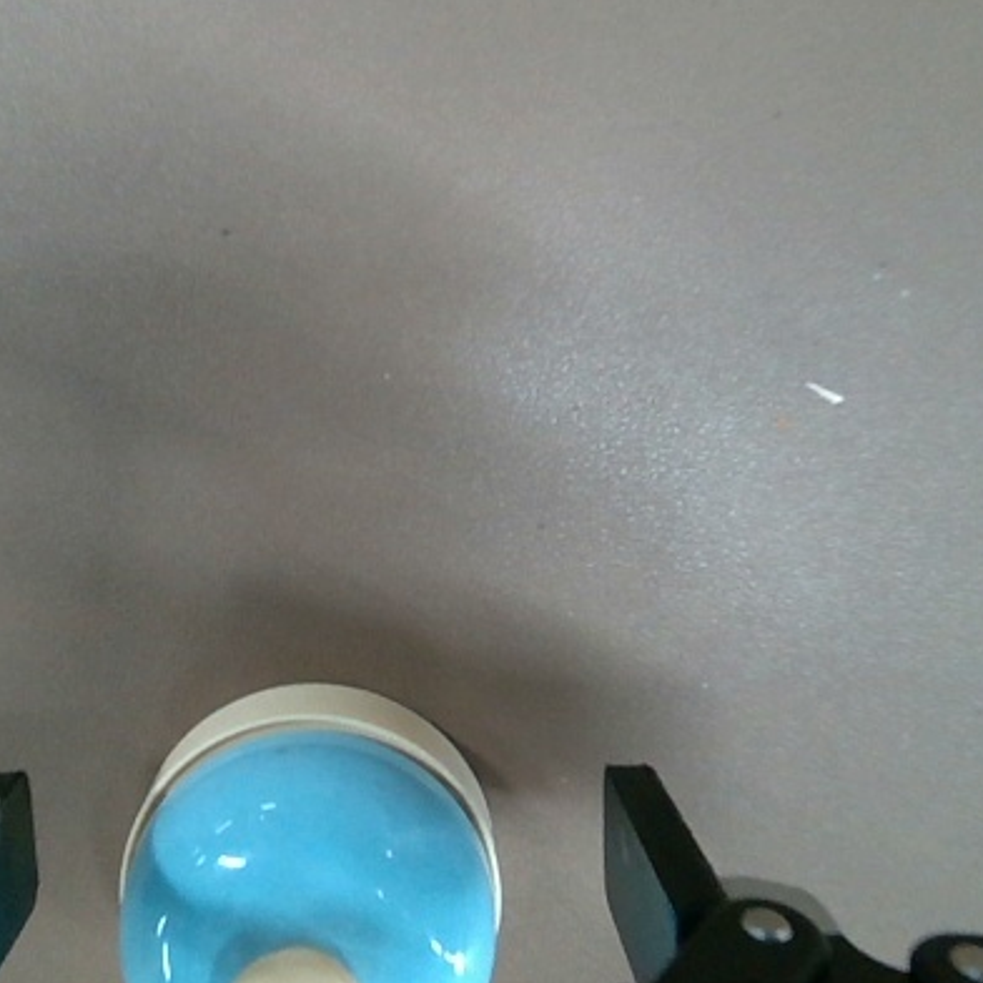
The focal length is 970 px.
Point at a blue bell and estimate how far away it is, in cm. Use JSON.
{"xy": [309, 856], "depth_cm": 13.1}
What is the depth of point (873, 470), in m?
0.16
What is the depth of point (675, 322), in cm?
16.1
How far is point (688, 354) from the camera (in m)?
0.16
